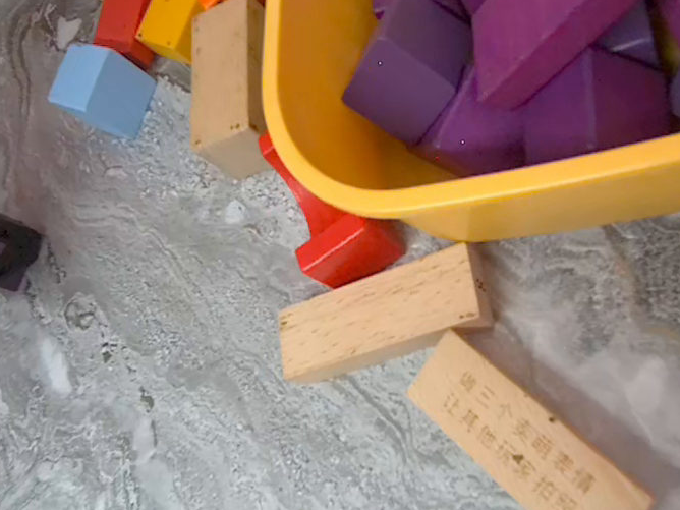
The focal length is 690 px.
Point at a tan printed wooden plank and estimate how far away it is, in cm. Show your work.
Position in the image: (528, 451)
Opposite edges: (498, 483), (556, 416)
Span in pixels = √((556 − 498)² + (483 − 416)²) = 89 px
Real span ≈ 2.5 cm
Depth = focal length × real span ÷ span in pixels = 690 × 2.5 ÷ 89 = 19.4 cm
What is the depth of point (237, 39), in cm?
27.1
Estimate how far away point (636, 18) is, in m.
0.192
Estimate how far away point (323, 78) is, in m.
0.224
